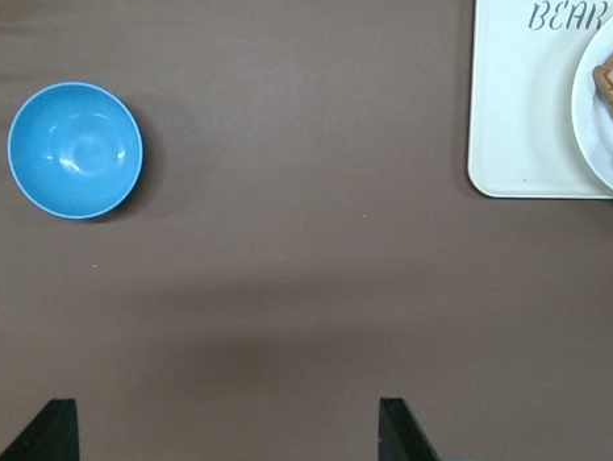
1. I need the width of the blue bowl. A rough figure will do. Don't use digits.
One hundred thirty-four millimetres.
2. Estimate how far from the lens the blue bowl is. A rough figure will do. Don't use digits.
Five hundred fifty-three millimetres.
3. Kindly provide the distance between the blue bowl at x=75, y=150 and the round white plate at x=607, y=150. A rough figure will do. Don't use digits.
Five hundred seventy-four millimetres.
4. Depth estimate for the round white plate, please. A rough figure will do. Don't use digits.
Five hundred forty-four millimetres.
